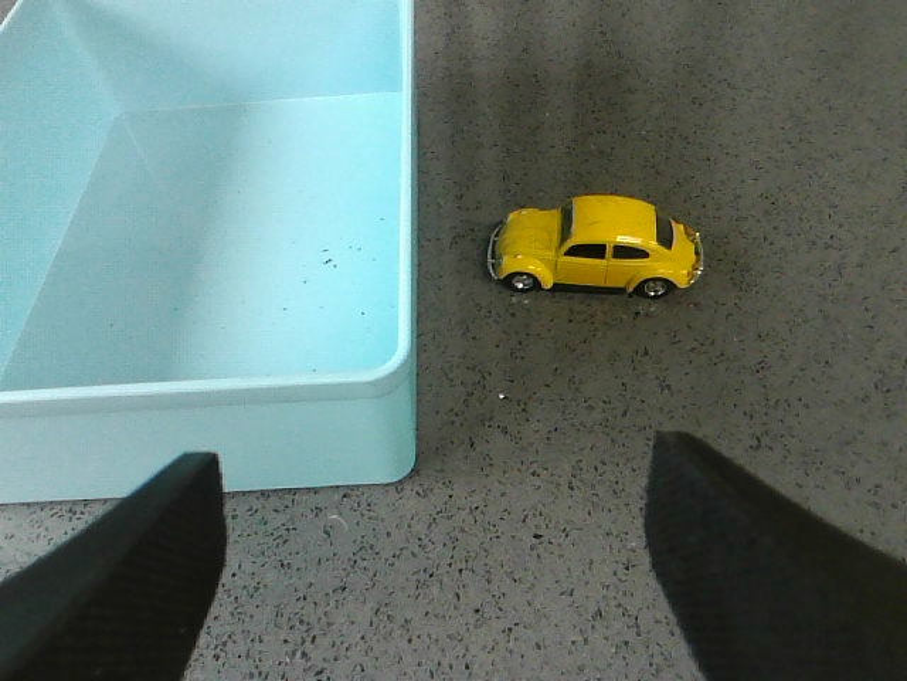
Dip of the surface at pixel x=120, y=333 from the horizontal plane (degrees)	0
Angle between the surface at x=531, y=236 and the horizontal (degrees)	3
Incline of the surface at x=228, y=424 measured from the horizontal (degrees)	86
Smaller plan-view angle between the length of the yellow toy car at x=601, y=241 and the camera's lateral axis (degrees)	11
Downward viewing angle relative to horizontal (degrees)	54
